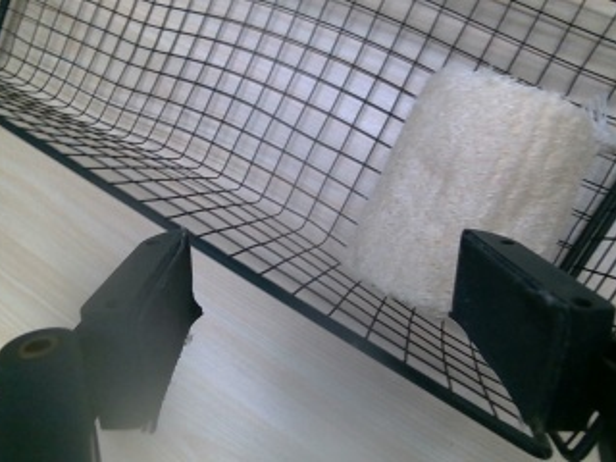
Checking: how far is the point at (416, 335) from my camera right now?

I'd estimate 194mm.

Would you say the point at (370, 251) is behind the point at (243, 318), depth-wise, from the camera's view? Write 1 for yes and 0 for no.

0

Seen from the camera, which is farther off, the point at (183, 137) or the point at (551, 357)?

That would be the point at (183, 137).

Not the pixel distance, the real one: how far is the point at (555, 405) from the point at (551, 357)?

About 9mm apart.

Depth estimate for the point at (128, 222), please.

Its depth is about 241mm.

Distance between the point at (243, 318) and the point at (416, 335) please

Around 87mm.

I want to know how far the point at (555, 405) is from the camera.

71mm from the camera.

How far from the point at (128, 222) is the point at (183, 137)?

I get 61mm.

